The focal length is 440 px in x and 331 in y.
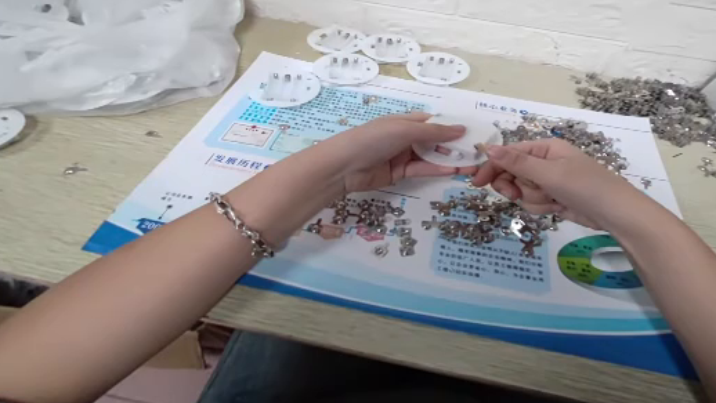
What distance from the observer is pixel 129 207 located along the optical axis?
36.1 centimetres

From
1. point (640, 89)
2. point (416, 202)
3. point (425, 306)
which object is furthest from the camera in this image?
point (640, 89)

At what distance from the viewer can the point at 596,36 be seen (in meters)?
0.427

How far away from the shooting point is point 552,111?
43.7cm

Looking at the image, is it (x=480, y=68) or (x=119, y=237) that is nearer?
(x=119, y=237)

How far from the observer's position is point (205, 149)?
38.9 centimetres

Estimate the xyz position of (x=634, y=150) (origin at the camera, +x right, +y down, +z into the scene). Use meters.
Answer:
(0.268, -0.061, 0.410)

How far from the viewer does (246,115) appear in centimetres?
40.9

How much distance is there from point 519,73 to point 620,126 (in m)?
0.136

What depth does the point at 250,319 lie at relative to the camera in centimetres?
32.4

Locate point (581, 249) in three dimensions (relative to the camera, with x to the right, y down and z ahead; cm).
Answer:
(16.9, 4.5, 35.2)

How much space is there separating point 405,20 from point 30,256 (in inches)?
17.38

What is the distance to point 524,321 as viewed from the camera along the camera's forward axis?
0.323 meters

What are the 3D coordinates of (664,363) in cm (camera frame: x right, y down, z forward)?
(19.2, 12.6, 31.6)

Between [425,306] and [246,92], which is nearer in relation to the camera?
[425,306]

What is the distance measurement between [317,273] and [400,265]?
5.7 cm

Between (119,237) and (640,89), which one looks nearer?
(119,237)

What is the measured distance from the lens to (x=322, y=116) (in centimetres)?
41.9

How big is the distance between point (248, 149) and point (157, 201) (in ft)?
0.276

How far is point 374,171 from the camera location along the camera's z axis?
31.9cm

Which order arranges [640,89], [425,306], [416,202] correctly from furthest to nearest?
[640,89]
[416,202]
[425,306]

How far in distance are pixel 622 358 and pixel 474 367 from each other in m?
0.095

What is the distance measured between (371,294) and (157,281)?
13.0cm
